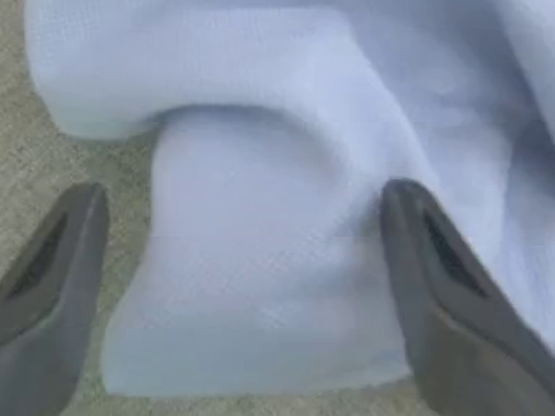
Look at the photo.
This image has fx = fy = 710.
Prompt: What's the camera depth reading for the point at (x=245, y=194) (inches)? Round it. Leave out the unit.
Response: 4

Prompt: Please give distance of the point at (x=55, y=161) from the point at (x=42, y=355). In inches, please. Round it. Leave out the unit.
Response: 3

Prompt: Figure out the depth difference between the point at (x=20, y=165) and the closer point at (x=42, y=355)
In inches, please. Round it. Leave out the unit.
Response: 2

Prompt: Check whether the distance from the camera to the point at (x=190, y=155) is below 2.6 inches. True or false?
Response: false

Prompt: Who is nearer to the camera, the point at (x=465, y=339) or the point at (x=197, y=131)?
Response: point at (x=465, y=339)

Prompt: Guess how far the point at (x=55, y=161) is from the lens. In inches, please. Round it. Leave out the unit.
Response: 5

